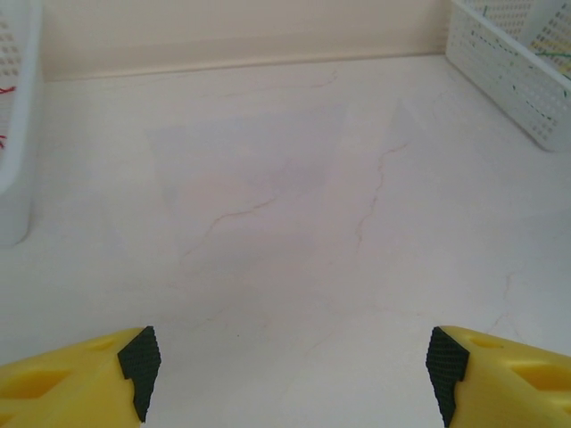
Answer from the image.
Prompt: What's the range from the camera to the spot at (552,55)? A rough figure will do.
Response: 26 in.

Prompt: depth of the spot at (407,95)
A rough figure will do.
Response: 22 in.

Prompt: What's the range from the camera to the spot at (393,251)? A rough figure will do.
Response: 15 in.

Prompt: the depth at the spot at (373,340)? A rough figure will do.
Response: 13 in.

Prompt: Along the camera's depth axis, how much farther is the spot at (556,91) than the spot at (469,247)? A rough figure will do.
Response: 2 in.

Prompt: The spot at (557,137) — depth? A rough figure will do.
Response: 19 in.

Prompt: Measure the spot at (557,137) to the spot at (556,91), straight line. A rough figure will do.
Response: 3 in.

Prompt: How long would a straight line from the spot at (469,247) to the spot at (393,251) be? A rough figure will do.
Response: 4 in.

